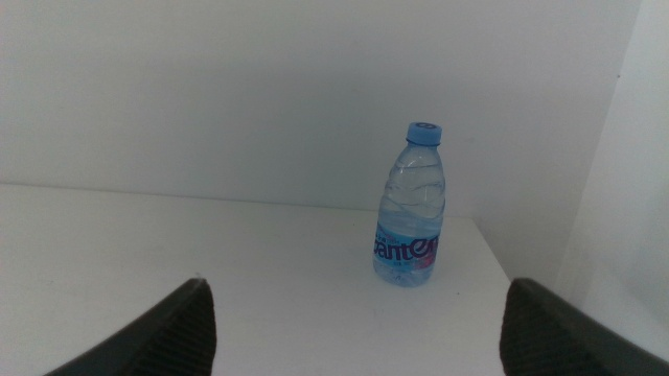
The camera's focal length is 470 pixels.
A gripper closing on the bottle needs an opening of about 2.4 inches.
